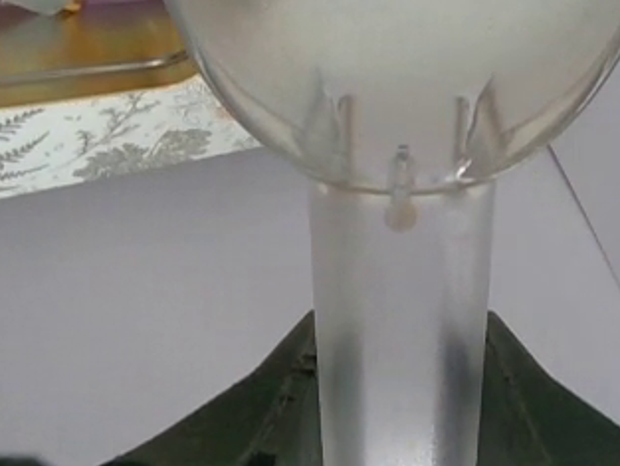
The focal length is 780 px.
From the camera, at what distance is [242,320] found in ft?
1.931

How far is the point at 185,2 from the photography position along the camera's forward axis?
8.8 centimetres

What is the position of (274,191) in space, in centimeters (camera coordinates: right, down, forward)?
(-2.7, -3.4, 63.4)

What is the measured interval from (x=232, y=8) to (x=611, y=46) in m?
0.044

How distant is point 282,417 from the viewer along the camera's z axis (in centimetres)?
9.0

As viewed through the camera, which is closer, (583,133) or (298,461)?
(298,461)

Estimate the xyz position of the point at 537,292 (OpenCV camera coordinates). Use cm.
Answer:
(21.0, 5.5, 70.1)

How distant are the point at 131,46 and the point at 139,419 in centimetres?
29.8

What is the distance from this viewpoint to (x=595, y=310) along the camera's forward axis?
28.31 inches

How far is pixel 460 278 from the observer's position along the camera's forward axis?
0.335 ft

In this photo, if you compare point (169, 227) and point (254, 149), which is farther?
point (254, 149)

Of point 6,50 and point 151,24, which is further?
point 151,24

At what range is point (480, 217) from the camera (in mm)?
99

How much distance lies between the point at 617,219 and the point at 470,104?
692 mm

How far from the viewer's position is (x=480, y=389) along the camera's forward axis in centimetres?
10.6

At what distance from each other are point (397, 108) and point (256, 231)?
53.1 cm

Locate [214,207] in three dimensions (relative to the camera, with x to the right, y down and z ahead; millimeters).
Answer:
(-71, -20, 610)

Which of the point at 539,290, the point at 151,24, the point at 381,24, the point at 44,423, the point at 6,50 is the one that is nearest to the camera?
the point at 381,24

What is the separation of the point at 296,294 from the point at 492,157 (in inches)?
20.56

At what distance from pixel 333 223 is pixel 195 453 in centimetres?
3.3

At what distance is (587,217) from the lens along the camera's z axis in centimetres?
75.2

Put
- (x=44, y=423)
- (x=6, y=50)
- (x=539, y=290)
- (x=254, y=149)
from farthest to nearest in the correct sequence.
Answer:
(x=539, y=290)
(x=254, y=149)
(x=44, y=423)
(x=6, y=50)

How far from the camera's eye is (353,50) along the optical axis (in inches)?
3.36
